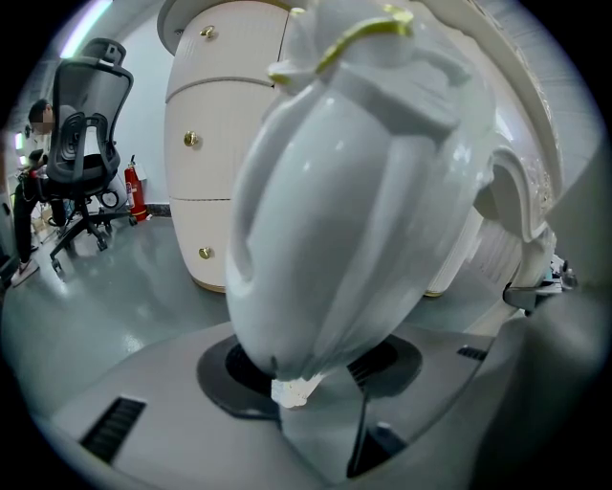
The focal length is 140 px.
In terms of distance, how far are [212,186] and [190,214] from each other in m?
0.10

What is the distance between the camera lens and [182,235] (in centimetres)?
29.8

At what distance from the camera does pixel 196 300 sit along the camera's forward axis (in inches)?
12.19

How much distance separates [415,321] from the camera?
31.9cm

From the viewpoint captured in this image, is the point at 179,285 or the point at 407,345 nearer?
the point at 407,345

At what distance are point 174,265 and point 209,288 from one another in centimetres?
20.2

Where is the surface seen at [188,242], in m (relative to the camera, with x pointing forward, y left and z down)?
(0.298, 0.290, -0.003)

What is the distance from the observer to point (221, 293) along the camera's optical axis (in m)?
0.35

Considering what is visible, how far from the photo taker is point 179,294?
12.24 inches

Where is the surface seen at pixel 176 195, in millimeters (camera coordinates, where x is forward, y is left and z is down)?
(243, 285, -105)

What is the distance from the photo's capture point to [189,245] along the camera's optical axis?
301 mm

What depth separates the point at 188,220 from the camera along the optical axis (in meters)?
0.27

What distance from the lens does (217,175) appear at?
0.680 ft

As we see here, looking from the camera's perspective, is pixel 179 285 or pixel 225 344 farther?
pixel 179 285

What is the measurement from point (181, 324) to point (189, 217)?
246mm

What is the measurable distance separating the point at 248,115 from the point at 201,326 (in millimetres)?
406
